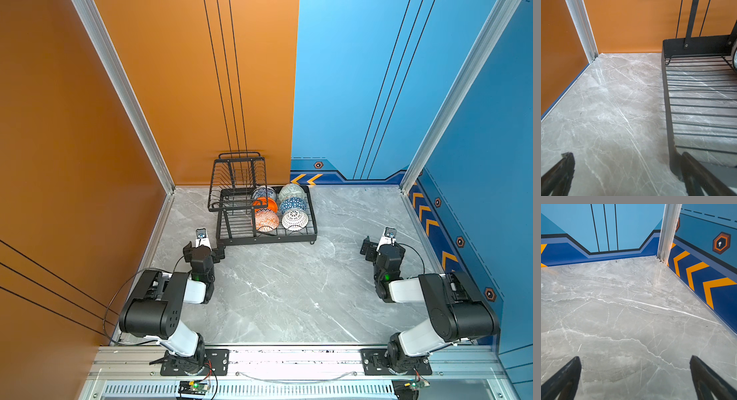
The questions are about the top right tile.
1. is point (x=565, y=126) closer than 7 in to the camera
No
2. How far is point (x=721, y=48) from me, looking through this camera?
It's roughly 11.9 in from the lens.
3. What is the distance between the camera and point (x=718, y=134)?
I'd say 7.5 in.
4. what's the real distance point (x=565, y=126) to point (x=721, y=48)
I'd say 16.1 in.
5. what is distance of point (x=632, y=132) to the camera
Looks like 7.8 in.
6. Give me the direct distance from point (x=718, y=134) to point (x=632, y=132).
They're about 5.5 in apart.
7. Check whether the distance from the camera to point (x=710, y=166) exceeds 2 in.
Yes
